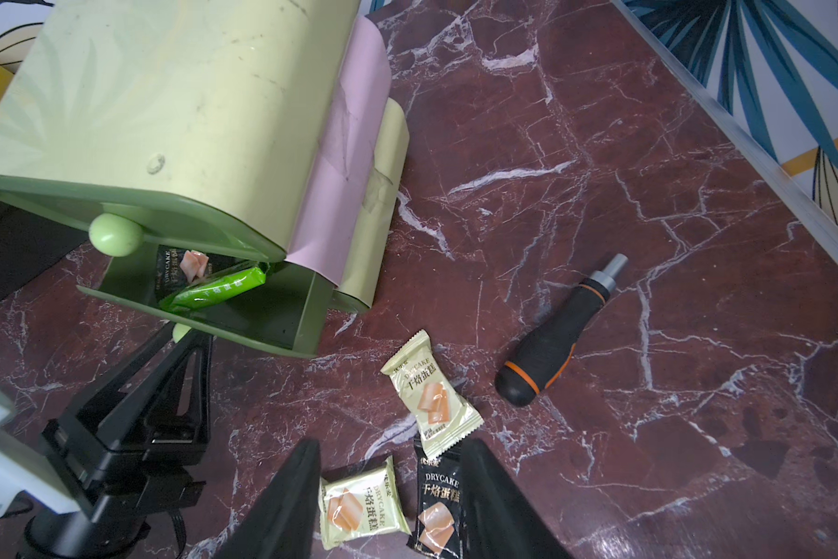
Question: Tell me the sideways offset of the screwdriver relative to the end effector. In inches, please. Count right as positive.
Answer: +4.8

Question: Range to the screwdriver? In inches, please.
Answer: 9.8

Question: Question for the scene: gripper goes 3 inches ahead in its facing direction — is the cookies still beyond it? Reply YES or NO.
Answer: YES.

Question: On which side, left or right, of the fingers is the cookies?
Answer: right

